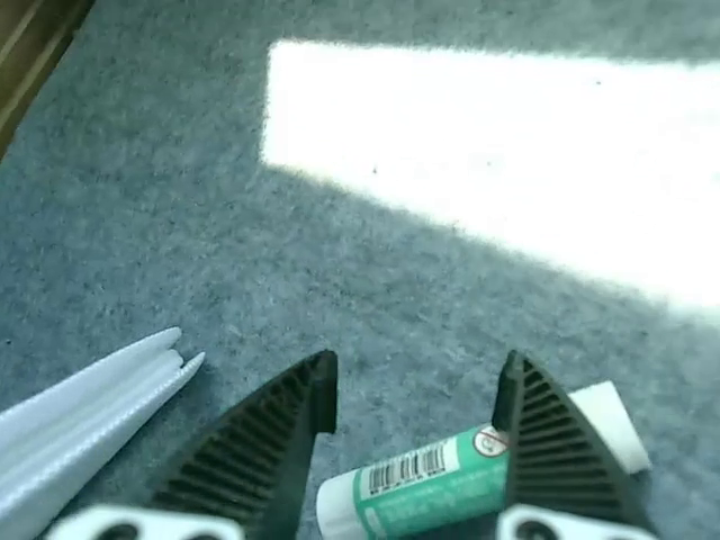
I need to know: is the green glue stick at (411, 484) nearer the camera than the surface at (470, 348) is? Return JSON.

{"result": true}

What's the extra depth of the surface at (129, 23) beyond the surface at (208, 329), in mm? Return JSON.

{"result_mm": 118}

Which is nearer in depth, the surface at (520, 42) or the surface at (80, 215)? Return JSON.

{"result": "surface at (520, 42)"}

At what distance from the camera does the surface at (326, 520) appear, in mm? Return JSON.

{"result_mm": 131}

How long would a straight line from the green glue stick at (411, 484) to the surface at (80, 215) be, in mm? Return JSON.

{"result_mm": 231}

Tell me the distance from the viewpoint to the surface at (577, 363). Report lengths in mm. Return JSON.

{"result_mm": 129}

